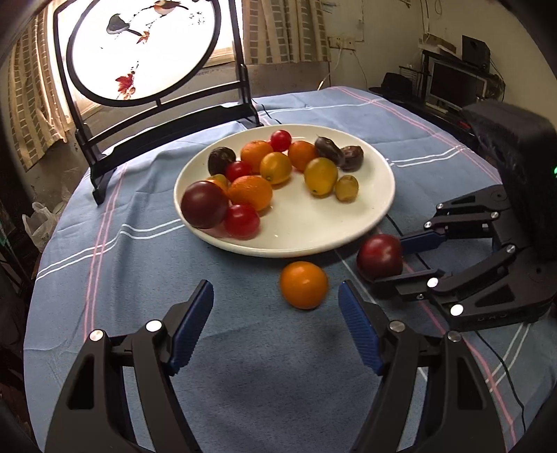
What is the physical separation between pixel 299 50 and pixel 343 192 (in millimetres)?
936

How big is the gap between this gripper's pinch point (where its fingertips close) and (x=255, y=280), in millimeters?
50

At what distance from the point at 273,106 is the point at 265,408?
0.596 metres

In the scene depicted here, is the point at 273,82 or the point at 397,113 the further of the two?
the point at 273,82

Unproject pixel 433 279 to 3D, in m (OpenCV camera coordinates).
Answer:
(0.098, 0.031, 0.103)

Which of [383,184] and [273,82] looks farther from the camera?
[273,82]

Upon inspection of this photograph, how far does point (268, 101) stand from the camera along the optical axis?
0.541m

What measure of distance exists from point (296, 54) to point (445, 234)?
100.2cm

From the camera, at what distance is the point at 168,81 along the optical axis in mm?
285

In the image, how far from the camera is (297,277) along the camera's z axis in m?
0.143

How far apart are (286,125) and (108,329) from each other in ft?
1.196

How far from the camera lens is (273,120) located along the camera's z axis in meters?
0.432

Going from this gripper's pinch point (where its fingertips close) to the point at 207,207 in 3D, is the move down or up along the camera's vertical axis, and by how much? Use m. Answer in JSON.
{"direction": "up", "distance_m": 0.052}

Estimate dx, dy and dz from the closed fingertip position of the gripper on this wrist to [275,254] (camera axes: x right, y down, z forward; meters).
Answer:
(0.001, -0.017, 0.022)

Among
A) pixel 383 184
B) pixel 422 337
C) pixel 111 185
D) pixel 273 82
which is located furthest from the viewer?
pixel 273 82

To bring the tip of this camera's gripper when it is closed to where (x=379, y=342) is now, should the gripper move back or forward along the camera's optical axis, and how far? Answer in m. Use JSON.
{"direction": "back", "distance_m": 0.064}

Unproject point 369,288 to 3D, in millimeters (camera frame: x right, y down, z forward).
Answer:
(78, 49, 160)

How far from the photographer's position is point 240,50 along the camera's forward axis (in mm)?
295

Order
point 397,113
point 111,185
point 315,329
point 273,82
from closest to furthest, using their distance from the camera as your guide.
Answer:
point 315,329 < point 111,185 < point 397,113 < point 273,82

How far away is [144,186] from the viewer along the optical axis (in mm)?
280

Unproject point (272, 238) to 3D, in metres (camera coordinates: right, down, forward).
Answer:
(-0.003, 0.008, 0.196)

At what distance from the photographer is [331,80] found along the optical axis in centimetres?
97.3

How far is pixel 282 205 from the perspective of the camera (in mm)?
227

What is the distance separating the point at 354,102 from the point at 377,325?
62.8cm

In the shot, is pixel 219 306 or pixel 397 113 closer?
pixel 219 306

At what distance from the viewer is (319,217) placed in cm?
21.1

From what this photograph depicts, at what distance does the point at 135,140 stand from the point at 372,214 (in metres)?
0.423
